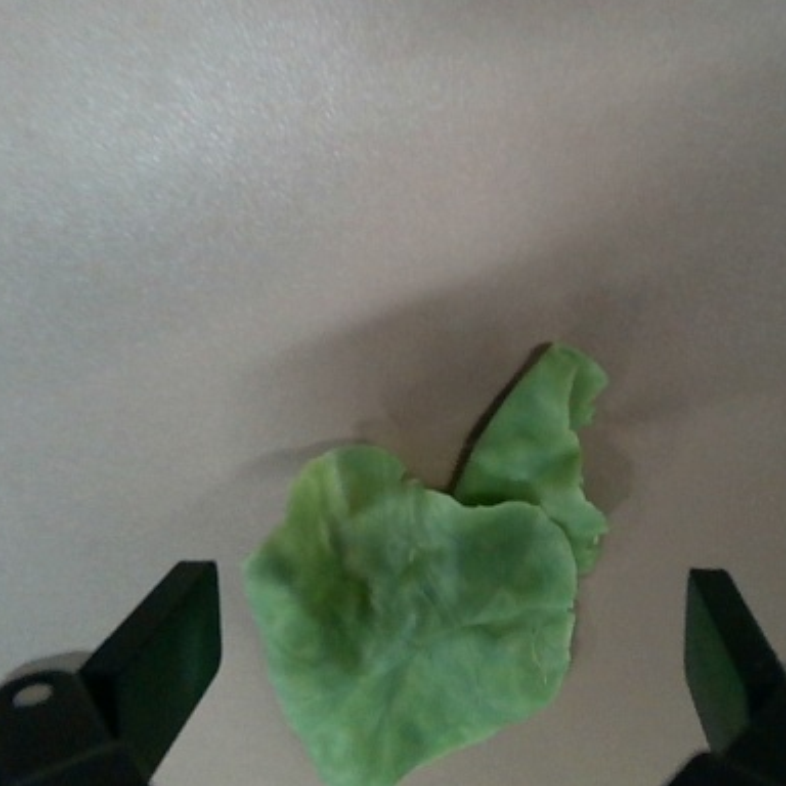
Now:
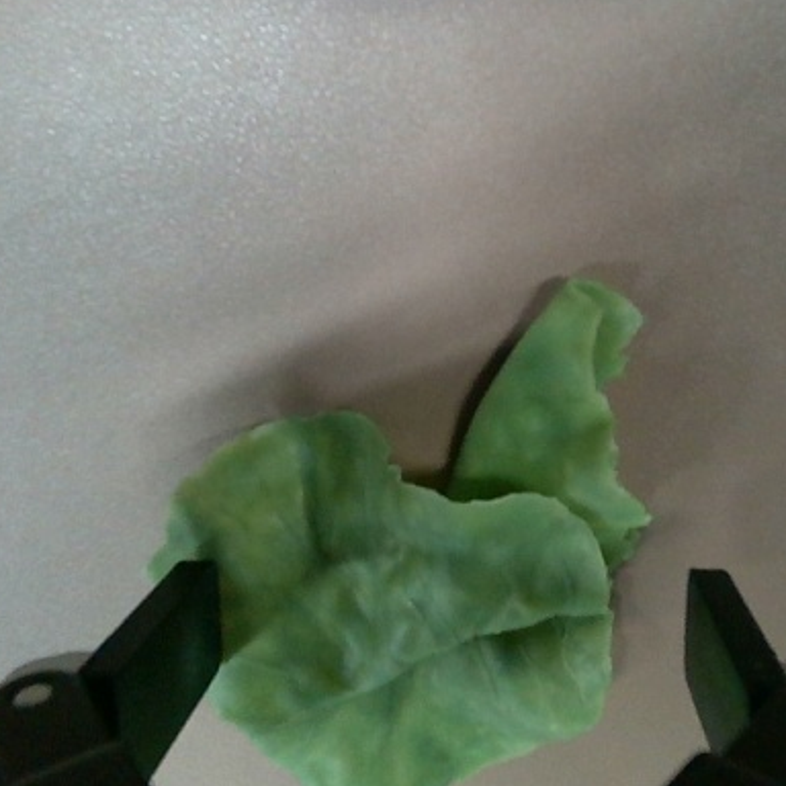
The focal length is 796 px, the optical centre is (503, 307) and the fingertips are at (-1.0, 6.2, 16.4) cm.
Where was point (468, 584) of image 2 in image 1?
[469, 576]
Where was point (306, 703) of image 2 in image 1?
[329, 683]
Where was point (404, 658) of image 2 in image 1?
[415, 640]
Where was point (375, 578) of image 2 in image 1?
[389, 576]
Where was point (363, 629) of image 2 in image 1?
[378, 619]
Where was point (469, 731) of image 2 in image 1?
[441, 719]
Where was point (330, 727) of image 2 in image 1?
[344, 705]
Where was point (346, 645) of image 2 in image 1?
[364, 633]
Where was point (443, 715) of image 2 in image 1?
[424, 702]
